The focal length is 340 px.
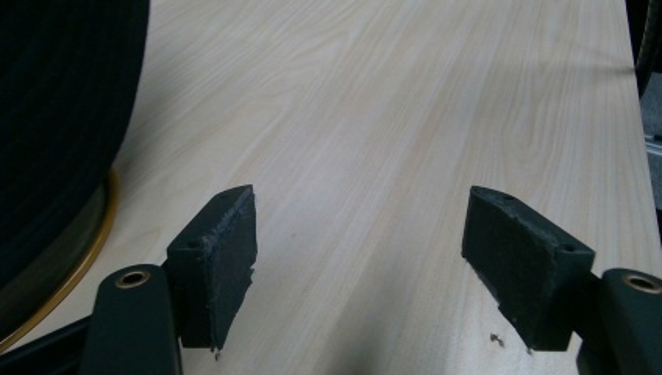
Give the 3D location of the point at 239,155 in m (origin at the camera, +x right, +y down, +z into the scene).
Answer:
(-0.058, -0.020, 0.213)

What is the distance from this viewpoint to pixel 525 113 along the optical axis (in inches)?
9.44

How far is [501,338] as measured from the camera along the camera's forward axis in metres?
0.144

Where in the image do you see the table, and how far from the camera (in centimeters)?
[375,117], 23.6 centimeters

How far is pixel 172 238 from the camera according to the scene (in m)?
0.175

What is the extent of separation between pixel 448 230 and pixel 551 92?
0.160 meters

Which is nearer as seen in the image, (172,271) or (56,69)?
(172,271)

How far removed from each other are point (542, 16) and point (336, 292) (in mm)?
349

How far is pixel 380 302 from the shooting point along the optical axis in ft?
0.507

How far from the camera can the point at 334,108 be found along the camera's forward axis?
9.53 inches

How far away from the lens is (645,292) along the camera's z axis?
60 mm

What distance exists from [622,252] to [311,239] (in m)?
0.158

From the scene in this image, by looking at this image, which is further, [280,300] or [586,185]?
[586,185]

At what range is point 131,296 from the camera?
0.060 m

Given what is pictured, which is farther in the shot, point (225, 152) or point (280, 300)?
point (225, 152)

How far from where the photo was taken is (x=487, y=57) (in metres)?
0.286

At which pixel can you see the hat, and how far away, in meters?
(55, 117), 0.129 meters

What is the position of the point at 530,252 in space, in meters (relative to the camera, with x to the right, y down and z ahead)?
(0.044, 0.014, 0.075)

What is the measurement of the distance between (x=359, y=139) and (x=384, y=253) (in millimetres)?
83
